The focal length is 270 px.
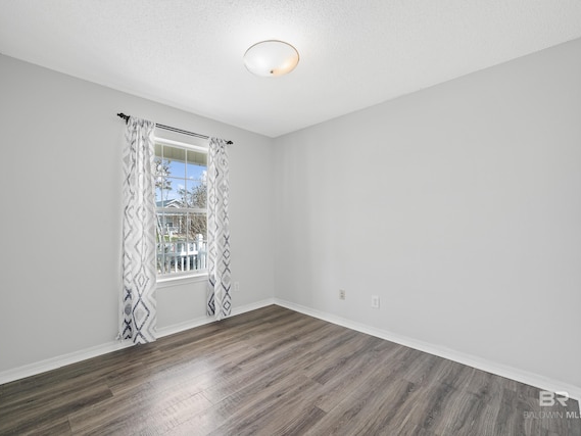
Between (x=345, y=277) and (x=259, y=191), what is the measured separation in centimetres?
175

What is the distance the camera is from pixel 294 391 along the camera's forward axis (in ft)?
6.72

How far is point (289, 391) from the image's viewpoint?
6.71 ft

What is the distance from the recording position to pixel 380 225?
3094 millimetres

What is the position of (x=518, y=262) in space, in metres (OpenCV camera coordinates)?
(1.83, 0.36, 2.28)

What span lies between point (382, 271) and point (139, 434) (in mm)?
2515

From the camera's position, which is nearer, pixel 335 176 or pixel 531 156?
pixel 531 156

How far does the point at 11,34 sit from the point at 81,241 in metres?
1.64

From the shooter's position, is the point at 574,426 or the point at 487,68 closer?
the point at 574,426

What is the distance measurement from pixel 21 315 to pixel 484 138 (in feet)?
13.6

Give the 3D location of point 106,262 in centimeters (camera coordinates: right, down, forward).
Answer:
(-180, 44, 261)

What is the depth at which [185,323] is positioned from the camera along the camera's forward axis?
3223mm

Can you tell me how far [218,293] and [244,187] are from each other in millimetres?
1495

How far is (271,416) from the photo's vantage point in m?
1.79

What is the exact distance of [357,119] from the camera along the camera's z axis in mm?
3296

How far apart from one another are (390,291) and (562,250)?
4.62 feet

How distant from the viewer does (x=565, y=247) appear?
2.09 metres

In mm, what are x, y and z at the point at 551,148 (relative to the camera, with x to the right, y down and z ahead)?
(1966, -524, 2144)

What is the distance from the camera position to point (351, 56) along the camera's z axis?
2.25 meters

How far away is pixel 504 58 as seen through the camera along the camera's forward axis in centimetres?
230

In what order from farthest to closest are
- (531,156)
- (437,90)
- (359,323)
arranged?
(359,323), (437,90), (531,156)

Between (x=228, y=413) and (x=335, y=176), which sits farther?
(x=335, y=176)

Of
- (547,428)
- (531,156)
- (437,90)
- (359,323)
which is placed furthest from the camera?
(359,323)
